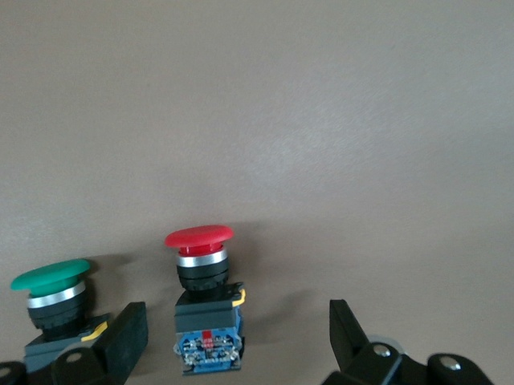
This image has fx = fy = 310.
[request] In the camera's picture, would you move the gripper up or down to point at the green-capped button at column 49, row 280? Answer in JSON.
[reply] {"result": "up"}
[request] what's the in-plane offset to the red button at column 198, row 241 from the tool tip's line
I need it in centimeters. Answer in JSON. Count right and up as positive.
[reply] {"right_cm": -2.1, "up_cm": 3.4}
[request] With 2 cm more along my pointing direction, would I still be short of the green-capped button at column 49, row 280? Answer in JSON.
[reply] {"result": false}
